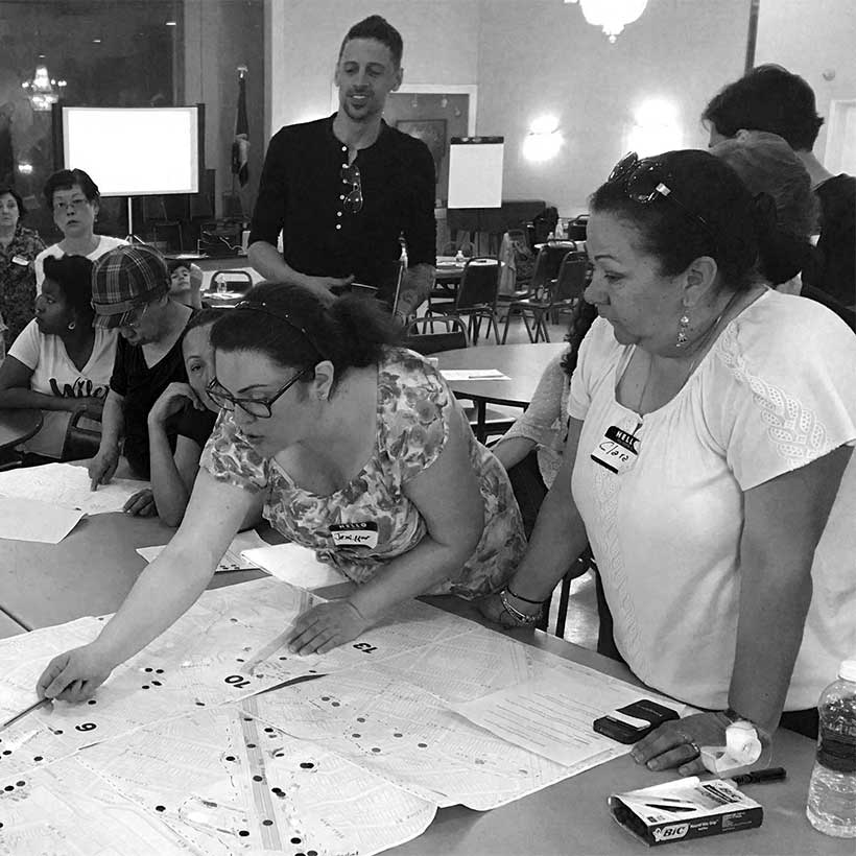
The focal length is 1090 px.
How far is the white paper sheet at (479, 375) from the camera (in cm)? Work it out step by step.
Edges: (442, 375), (505, 374)
Physical size across the view ≈ 24.5 cm
Apparent size = √((505 - 442)² + (375 - 374)²) = 63 px
Distance = focal length × physical size / apparent size = 1090 × 24.5 / 63 = 423.9 cm
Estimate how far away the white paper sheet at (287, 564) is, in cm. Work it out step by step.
Edges: (241, 553), (346, 581)
Physical size across the view ≈ 20.8 cm
Apparent size = √((346 - 241)² + (581 - 553)²) = 109 px
Distance = focal length × physical size / apparent size = 1090 × 20.8 / 109 = 208.0 cm
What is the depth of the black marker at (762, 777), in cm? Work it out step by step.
Edges: (732, 780), (786, 773)
Physical size across the view ≈ 6.6 cm
Apparent size = √((786 - 732)² + (780 - 773)²) = 54 px
Distance = focal length × physical size / apparent size = 1090 × 6.6 / 54 = 133.2 cm
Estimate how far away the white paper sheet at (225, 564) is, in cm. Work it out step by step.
Edges: (146, 562), (267, 543)
Physical size across the view ≈ 24.2 cm
Apparent size = √((267 - 146)² + (562 - 543)²) = 122 px
Distance = focal length × physical size / apparent size = 1090 × 24.2 / 122 = 216.2 cm
